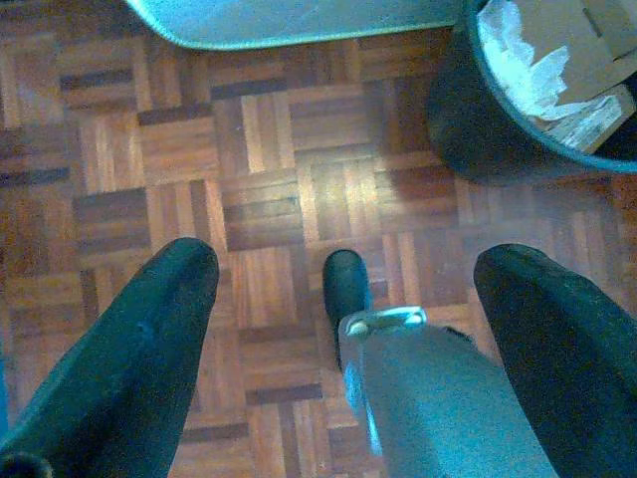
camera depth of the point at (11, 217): 66 centimeters.
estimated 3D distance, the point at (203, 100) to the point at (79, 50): 22 centimeters.
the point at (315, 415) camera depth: 63 centimeters.
